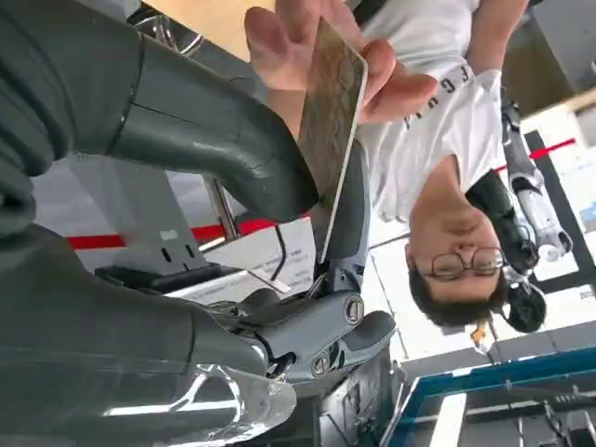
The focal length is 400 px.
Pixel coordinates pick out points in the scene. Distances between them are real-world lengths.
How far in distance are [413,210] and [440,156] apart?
0.124 m

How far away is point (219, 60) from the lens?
1.828 meters

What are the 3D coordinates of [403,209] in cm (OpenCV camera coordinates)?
(21.7, -3.0, 81.8)

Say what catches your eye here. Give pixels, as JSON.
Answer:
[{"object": "card", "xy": [331, 130]}]

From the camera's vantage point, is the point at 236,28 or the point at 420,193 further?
the point at 420,193

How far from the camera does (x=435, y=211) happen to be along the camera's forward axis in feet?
2.519

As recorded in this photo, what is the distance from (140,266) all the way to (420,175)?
32.52 inches

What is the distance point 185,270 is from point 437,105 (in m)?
0.828

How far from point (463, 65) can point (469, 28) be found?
0.105m

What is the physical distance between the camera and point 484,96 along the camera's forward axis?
0.851 m

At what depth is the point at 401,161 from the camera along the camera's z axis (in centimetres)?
79.1

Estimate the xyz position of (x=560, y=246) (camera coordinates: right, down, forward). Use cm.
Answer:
(97.9, 8.5, 145.8)

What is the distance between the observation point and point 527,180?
154.6 cm

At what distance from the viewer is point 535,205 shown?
151.8 centimetres

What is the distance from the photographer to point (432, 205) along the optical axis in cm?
77.6

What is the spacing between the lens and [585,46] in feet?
8.269
